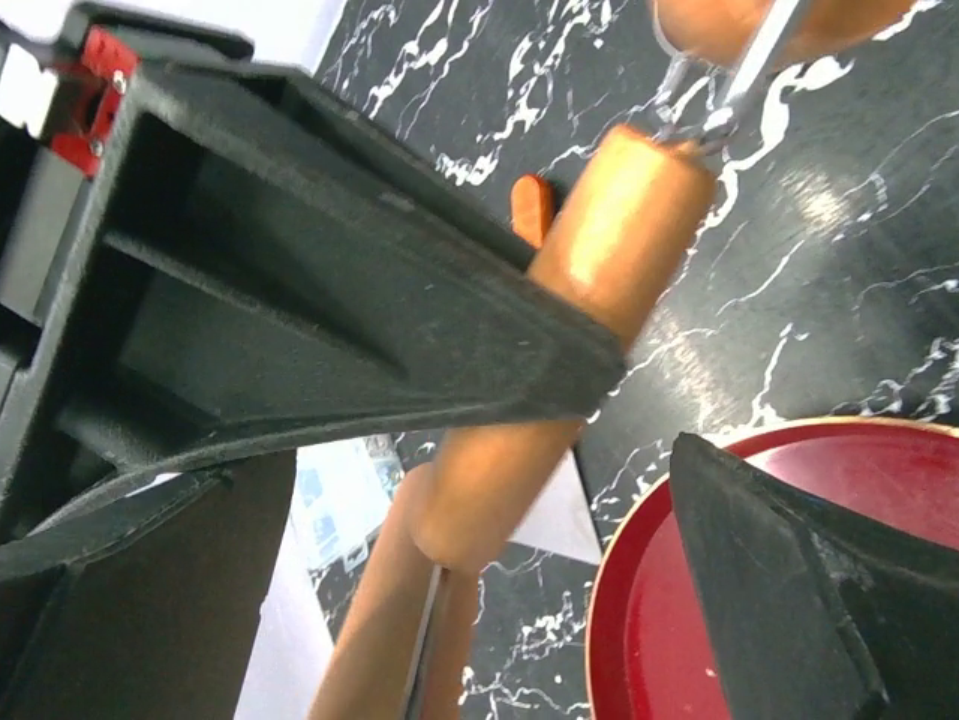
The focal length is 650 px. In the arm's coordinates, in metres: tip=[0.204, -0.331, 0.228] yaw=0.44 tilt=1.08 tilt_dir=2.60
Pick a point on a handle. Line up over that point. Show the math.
Handle: at (610, 255)
Going straight down, the gripper lands at: (817, 386)
Offset right in the image ≈ 0.049 m, after correcting for the viewing angle (in raw pixels, the point is left of the landing spot)
Offset up in the image ≈ 0.038 m
Image right, in the arm's axes = (cos(yaw), sin(yaw)) = (cos(0.44), sin(0.44)) = (0.905, 0.426)
Image up, in the arm's axes = (-sin(yaw), cos(yaw)) = (-0.426, 0.905)
Move = offset right · image right + offset up · image up = 0.049 · (0.905, 0.426) + 0.038 · (-0.426, 0.905) = (0.028, 0.055) m
Target = tip + move = (0.204, -0.331) + (0.028, 0.055) = (0.232, -0.276) m
Distance to move = √(0.028² + 0.055²) = 0.062 m
Lined up before moving (within 0.02 m)? 0.062 ≥ 0.02, so no
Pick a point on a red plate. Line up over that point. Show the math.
Red plate: at (953, 486)
Going straight down, the gripper lands at: (817, 386)
Offset right in the image ≈ 0.055 m
Offset up in the image ≈ -0.036 m
Image right, in the arm's axes = (cos(yaw), sin(yaw)) = (cos(0.44), sin(0.44)) = (0.905, 0.426)
Image up, in the arm's axes = (-sin(yaw), cos(yaw)) = (-0.426, 0.905)
Move = offset right · image right + offset up · image up = 0.055 · (0.905, 0.426) + (-0.036) · (-0.426, 0.905) = (0.065, -0.009) m
Target = tip + move = (0.204, -0.331) + (0.065, -0.009) = (0.269, -0.340) m
Distance to move = √(0.065² + (-0.009)²) = 0.066 m
Lined up before moving (within 0.02 m)? 0.066 ≥ 0.02, so no
